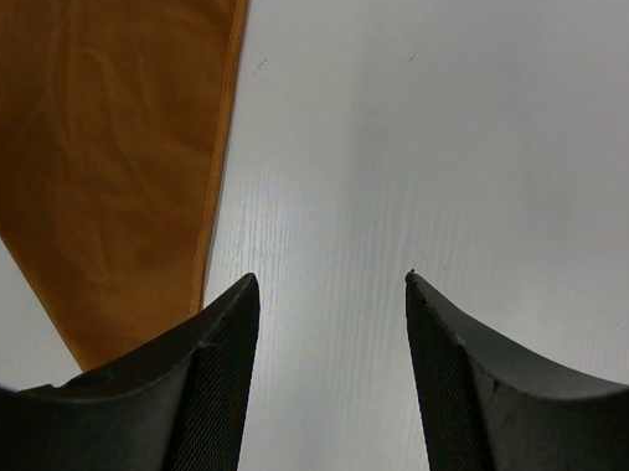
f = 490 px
Which of the two, the surface at (499, 262) or the surface at (231, 397), is further from the camera?
Answer:
the surface at (499, 262)
From the camera, how far is the surface at (612, 46) in cm?
Answer:
approximately 28 cm
Can you measure the surface at (231, 397) to the surface at (377, 175) in cm?
Answer:
approximately 23 cm
Distance from the surface at (499, 262) to the surface at (356, 156) in cm?
Answer:
approximately 12 cm
What is the depth value of the surface at (400, 149) in cm?
Answer:
approximately 32 cm
How far is the surface at (377, 175) from where the picture was taken in cm?
Answer:
approximately 32 cm
